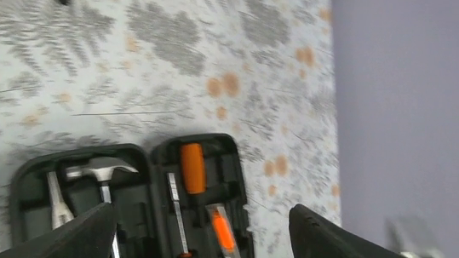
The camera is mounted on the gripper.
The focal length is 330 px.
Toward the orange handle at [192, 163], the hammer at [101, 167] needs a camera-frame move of 8.7 cm right, 0.5 cm up and 8.2 cm forward.
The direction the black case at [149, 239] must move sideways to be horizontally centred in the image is right.
